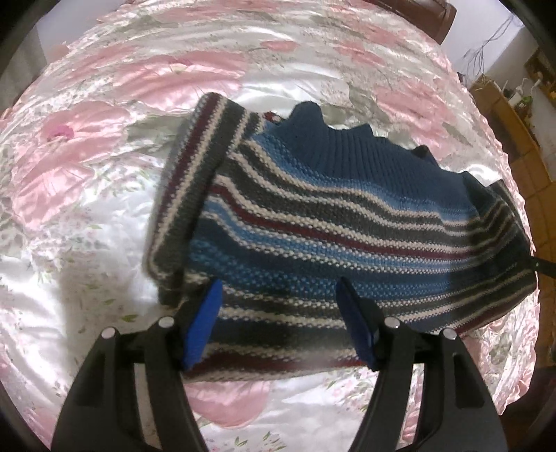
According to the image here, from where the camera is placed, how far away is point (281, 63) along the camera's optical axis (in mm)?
272

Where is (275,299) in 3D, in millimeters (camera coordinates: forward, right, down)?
(133, -2, 45)

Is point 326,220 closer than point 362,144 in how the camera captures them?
Yes

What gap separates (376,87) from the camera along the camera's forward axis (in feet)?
1.096

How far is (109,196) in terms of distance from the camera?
0.143 meters

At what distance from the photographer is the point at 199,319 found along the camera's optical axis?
0.080 meters

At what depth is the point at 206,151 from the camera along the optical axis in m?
0.159

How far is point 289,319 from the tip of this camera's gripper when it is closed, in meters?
0.025

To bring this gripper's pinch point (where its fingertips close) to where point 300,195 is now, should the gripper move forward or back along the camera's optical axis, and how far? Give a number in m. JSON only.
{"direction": "forward", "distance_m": 0.039}

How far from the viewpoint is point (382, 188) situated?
0.644ft

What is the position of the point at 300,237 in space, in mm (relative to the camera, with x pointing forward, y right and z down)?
(153, 16, 6)

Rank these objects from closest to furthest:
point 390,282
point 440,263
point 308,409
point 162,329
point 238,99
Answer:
point 162,329
point 308,409
point 390,282
point 440,263
point 238,99

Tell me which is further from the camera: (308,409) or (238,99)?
(238,99)

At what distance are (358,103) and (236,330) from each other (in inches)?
13.81

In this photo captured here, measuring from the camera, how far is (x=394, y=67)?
41.7cm

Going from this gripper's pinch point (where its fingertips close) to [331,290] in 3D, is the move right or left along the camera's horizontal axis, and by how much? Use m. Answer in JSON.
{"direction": "right", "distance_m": 0.038}

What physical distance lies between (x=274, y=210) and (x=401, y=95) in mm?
455

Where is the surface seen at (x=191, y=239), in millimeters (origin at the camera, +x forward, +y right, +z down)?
(136, -59, 7)

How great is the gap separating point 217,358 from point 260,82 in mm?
308

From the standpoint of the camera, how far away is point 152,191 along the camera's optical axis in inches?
6.21

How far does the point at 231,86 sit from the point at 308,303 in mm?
258

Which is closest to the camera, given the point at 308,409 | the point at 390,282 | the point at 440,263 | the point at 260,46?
the point at 308,409

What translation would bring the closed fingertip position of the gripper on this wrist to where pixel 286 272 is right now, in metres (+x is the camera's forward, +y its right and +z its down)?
(0.011, 0.005, -0.006)

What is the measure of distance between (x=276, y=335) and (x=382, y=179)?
0.180 metres

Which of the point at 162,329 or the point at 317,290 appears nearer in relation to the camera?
the point at 162,329

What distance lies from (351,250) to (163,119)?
228 millimetres

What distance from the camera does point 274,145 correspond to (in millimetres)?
178
